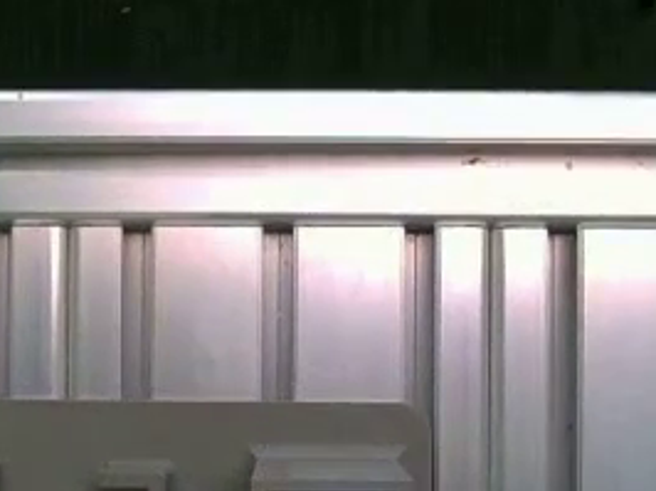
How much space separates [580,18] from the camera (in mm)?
1128

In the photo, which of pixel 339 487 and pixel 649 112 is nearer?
pixel 339 487

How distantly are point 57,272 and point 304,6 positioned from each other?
889 millimetres

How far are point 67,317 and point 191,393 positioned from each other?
0.04m

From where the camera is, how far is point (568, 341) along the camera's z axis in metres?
0.28

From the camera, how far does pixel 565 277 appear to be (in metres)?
0.28

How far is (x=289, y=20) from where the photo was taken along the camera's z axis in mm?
1114

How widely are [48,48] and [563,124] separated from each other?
92.7 centimetres

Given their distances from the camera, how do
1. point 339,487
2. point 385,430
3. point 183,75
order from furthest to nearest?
point 183,75 > point 385,430 > point 339,487

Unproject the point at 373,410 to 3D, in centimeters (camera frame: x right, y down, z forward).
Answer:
(1.2, 4.5, 26.5)

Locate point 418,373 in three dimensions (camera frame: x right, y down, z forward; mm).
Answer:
(25, 36, 273)

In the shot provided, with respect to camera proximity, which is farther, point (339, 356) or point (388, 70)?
point (388, 70)

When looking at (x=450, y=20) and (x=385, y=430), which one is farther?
(x=450, y=20)

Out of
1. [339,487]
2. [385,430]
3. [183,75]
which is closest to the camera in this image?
[339,487]

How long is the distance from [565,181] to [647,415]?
6.9 cm

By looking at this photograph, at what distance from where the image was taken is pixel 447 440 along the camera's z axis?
0.27m

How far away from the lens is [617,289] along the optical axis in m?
0.28

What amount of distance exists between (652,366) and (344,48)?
34.61 inches

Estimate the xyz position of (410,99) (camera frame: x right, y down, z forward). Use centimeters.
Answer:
(2.3, -4.0, 27.8)

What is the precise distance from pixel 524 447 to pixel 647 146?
3.60 inches

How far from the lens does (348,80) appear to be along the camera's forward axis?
1.11 m

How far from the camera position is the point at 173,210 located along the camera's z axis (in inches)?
10.78

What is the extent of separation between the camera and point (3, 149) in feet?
0.90
